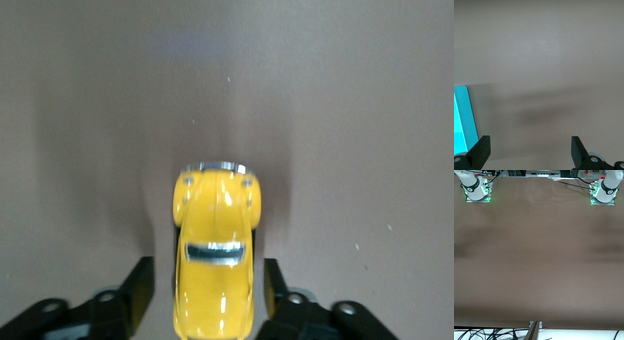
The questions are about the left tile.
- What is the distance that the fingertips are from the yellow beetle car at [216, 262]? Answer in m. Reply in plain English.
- From the fingertips, the distance to the yellow beetle car at [216, 262] comes to 0.037 m.
